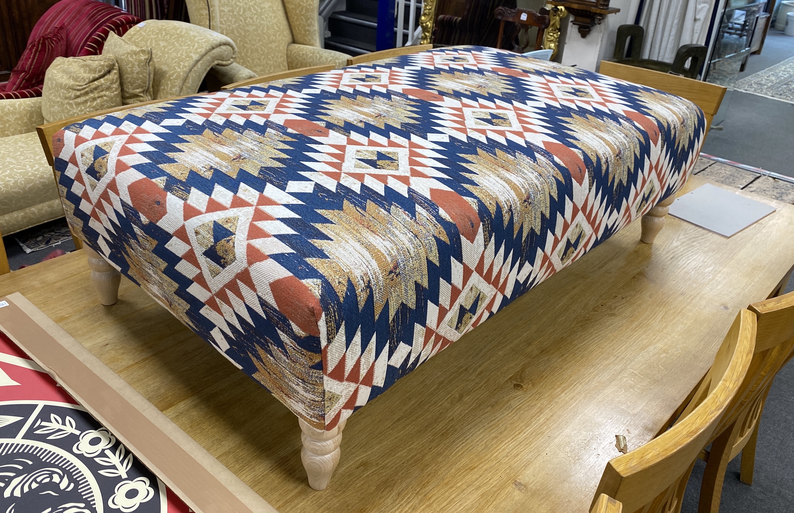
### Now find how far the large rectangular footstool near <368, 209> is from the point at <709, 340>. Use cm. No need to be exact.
86cm or so.

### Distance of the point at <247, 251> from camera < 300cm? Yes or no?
yes

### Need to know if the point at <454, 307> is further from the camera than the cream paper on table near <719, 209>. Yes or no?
no

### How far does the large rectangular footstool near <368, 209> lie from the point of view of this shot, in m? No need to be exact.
I'd say 1.37m.

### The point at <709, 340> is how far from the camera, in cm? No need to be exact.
177cm from the camera.

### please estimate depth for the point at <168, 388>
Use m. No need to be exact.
Its depth is about 1.56m.

